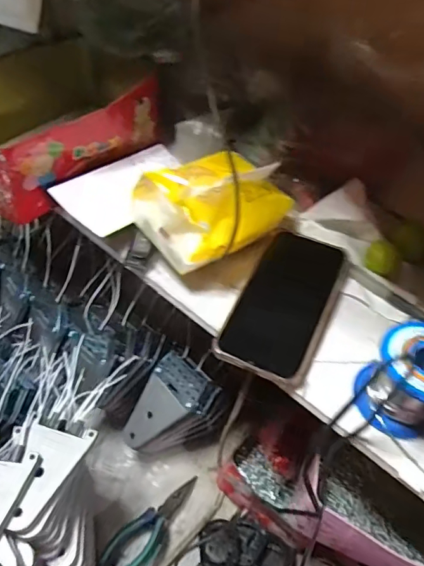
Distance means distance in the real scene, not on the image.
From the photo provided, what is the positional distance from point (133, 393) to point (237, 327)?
21.0cm

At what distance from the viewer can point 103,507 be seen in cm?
55.0

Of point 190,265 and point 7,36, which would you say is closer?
point 190,265

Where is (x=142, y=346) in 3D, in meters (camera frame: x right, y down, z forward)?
(-0.085, 0.076, 0.544)

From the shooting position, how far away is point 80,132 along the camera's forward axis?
44.0 centimetres

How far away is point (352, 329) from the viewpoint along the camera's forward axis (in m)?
0.413

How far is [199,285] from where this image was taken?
425mm

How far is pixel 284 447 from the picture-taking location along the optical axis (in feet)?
1.854

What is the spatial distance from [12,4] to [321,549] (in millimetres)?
659

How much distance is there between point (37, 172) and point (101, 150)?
0.077m

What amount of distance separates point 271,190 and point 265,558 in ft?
1.361

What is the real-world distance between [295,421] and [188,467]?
158 millimetres

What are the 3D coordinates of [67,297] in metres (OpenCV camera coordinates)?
(-0.172, 0.017, 0.530)

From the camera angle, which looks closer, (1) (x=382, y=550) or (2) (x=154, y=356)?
(1) (x=382, y=550)

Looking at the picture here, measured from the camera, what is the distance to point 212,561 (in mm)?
531

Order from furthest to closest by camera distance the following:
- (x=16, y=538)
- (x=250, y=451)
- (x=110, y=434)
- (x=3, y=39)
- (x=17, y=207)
(x=110, y=434) > (x=250, y=451) > (x=3, y=39) > (x=17, y=207) > (x=16, y=538)

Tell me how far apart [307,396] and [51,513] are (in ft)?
0.812

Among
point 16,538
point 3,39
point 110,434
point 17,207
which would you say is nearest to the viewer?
point 16,538

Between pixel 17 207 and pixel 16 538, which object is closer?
pixel 16 538

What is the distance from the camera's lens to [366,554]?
0.466 meters

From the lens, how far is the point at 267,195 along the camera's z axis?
425 millimetres

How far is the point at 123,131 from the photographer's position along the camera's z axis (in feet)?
1.600

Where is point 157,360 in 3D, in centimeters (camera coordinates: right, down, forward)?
(-6.9, 9.7, 57.0)
